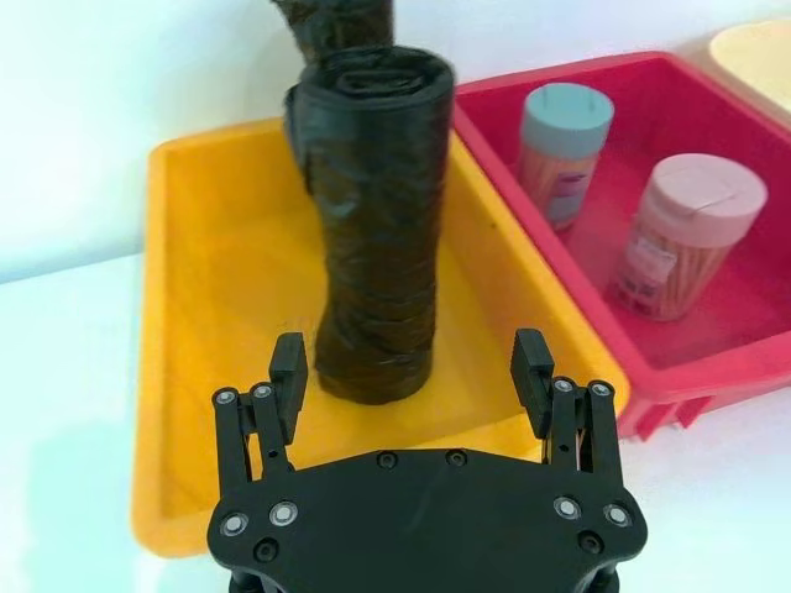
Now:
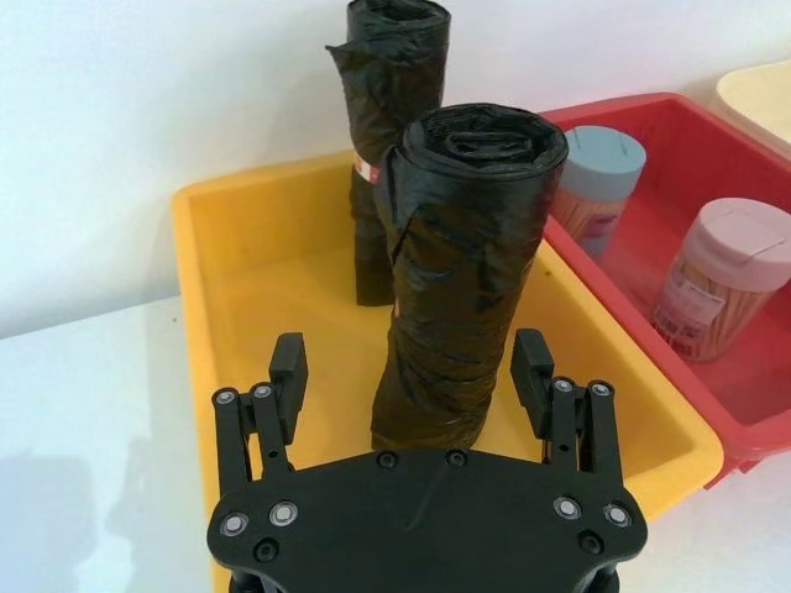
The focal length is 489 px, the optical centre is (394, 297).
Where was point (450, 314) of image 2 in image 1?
[363, 250]
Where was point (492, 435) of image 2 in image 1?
[436, 381]
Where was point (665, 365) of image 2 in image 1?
[591, 312]
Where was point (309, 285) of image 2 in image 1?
[285, 241]
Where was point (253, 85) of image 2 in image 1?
[223, 43]
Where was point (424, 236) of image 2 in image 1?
[324, 171]
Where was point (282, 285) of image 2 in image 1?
[260, 240]
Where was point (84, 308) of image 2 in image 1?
[79, 257]
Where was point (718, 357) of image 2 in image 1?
[679, 318]
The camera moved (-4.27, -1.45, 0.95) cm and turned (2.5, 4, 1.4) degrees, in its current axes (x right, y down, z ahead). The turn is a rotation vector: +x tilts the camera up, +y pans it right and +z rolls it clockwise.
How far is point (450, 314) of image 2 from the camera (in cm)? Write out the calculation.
Same point in image 1: (363, 250)
Lens distortion: small
With the camera's turn undone = (363, 250) rotated by (-2.5, -4, -1.4) degrees = (328, 272)
Disparity in x = 328 - 450 = -122 px
Pixels from centre = 328 - 394 = -66 px
Depth = (focal length * move right - pixels from centre * move ahead) / disparity = (489 * (-4.27) - (-66) * 0.95) / (-122) = (-2088.03 - (-62.7)) / (-122) = -2025.33 / (-122) = 16.6 cm
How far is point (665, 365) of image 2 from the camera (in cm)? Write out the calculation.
Same point in image 1: (591, 312)
Lens distortion: small
With the camera's turn undone = (591, 312) rotated by (-2.5, -4, -1.4) degrees = (553, 328)
Disparity in x = 553 - 665 = -112 px
Pixels from centre = 553 - 394 = 159 px
Depth = (focal length * move right - pixels from centre * move ahead) / disparity = (489 * (-4.27) - 159 * 0.95) / (-112) = (-2088.03 - 151.05) / (-112) = -2239.08 / (-112) = 20.0 cm
